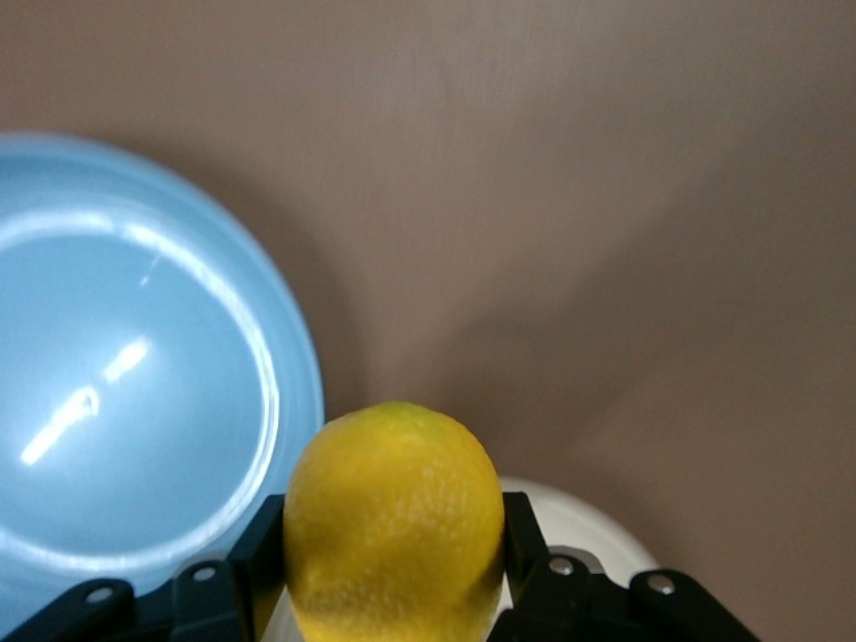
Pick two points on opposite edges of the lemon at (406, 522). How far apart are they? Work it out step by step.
Physical span ≈ 5.6 cm
Opposite edges: (284, 522), (504, 522)
Apparent span = 504 − 284 = 220 px
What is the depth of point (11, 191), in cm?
17.9
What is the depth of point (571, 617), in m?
0.092
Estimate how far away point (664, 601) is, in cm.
9.8
